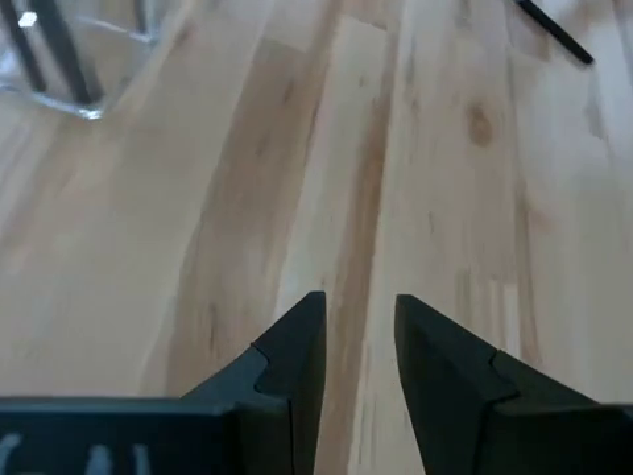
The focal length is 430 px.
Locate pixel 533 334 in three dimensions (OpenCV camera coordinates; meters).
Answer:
(0.117, 0.052, 0.226)

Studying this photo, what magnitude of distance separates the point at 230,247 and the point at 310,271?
3.9 centimetres

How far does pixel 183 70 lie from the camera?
233 mm

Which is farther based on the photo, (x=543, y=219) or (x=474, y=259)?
(x=543, y=219)

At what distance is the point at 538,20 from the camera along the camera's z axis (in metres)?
0.360

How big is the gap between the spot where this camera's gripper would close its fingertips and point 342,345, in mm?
89

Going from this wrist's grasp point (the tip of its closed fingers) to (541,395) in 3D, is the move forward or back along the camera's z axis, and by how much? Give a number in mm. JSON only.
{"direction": "back", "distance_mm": 50}

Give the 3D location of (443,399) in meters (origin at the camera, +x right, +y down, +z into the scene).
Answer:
(0.022, 0.028, 0.074)

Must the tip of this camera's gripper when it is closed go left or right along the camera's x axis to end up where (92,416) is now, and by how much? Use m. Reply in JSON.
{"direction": "left", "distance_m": 0.032}

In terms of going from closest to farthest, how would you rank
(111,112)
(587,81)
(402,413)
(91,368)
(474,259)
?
(91,368) → (402,413) → (111,112) → (474,259) → (587,81)

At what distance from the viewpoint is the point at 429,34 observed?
1.013ft

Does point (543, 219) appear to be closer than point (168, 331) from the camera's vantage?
No

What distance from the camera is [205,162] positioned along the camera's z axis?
21.3 centimetres

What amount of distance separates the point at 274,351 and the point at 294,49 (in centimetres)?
23.4

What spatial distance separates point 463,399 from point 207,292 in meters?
0.140

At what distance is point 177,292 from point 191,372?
34 mm

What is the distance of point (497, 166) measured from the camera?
10.73 inches

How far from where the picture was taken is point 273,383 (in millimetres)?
61

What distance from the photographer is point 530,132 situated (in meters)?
0.296

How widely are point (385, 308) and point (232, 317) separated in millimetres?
74

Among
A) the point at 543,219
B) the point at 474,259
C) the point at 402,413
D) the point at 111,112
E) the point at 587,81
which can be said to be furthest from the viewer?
the point at 587,81

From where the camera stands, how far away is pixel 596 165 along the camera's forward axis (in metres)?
0.303

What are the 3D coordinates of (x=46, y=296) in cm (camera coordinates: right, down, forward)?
(-10.5, 2.3, 16.9)

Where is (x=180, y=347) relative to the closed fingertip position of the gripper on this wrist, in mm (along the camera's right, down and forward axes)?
(-69, 24, 65)

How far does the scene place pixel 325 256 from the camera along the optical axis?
0.690 ft

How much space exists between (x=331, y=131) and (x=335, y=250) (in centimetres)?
7.4

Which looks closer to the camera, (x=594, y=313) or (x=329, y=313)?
(x=329, y=313)
